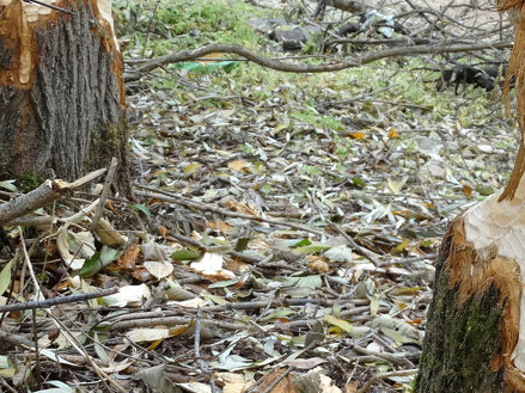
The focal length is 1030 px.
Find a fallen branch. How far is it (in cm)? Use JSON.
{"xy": [306, 67], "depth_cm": 230.4}
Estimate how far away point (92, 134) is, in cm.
158.3
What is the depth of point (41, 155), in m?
1.522
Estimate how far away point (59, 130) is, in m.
1.532
